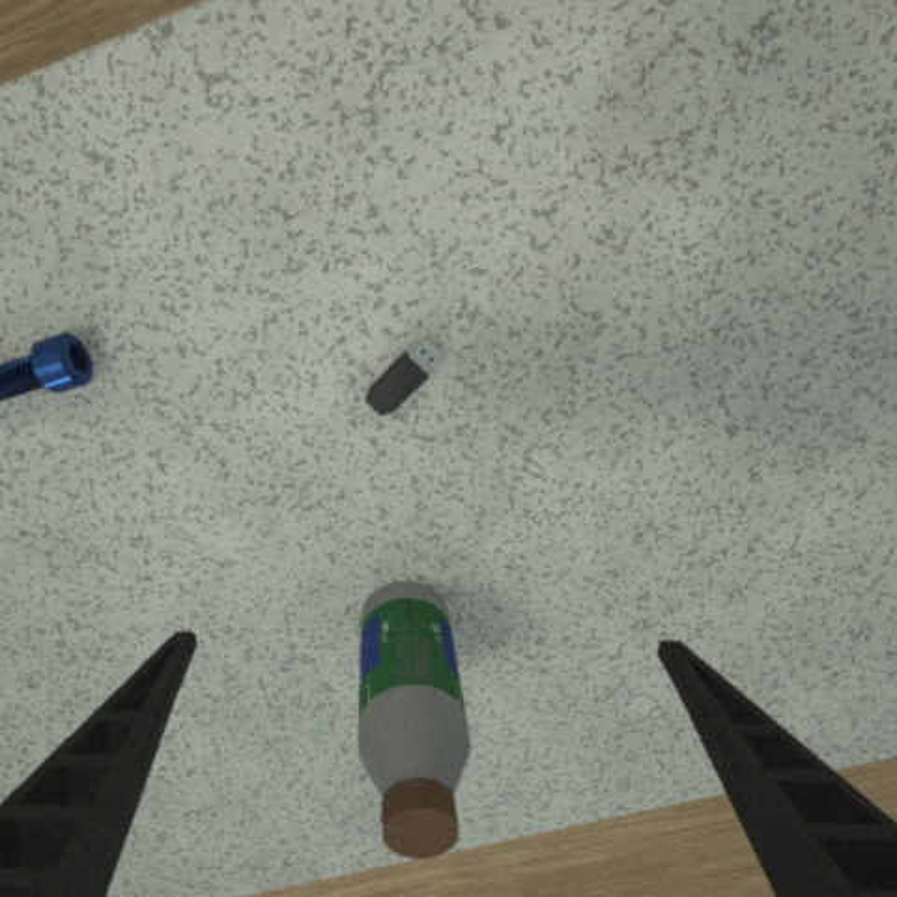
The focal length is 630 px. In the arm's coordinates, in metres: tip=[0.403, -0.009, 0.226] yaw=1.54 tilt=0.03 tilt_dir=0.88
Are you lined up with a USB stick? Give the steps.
USB stick: at (402, 378)
Where the gripper would land: (398, 401)
Error right in the picture ≈ 0.002 m
Error up in the picture ≈ 0.012 m
Picture right, in the arm's axes = (cos(yaw), sin(yaw)) = (cos(1.54), sin(1.54)) = (0.031, 1.000)
Picture up, in the arm's axes = (-sin(yaw), cos(yaw)) = (-1.000, 0.031)
Move = error right × picture right + error up × picture up = 0.002 × (0.031, 1.000) + 0.012 × (-1.000, 0.031) = (-0.012, 0.002) m
Goal = tip + move = (0.403, -0.009) + (-0.012, 0.002) = (0.391, -0.007) m
Distance to move = √((-0.012)² + 0.002²) = 0.012 m
Lined up (within 0.02 m)? 0.012 < 0.02, so yes
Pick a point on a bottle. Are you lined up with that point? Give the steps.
Bottle: at (412, 716)
Where the gripper would land: (398, 401)
Error right in the picture ≈ 0.004 m
Error up in the picture ≈ -0.111 m
Picture right, in the arm's axes = (cos(yaw), sin(yaw)) = (cos(1.54), sin(1.54)) = (0.031, 1.000)
Picture up, in the arm's axes = (-sin(yaw), cos(yaw)) = (-1.000, 0.031)
Move = error right × picture right + error up × picture up = 0.004 × (0.031, 1.000) + (-0.111) × (-1.000, 0.031) = (0.111, 0.001) m
Goal = tip + move = (0.403, -0.009) + (0.111, 0.001) = (0.514, -0.008) m
Distance to move = √(0.111² + 0.001²) = 0.111 m
Lined up (within 0.02 m)? 0.111 ≥ 0.02, so no
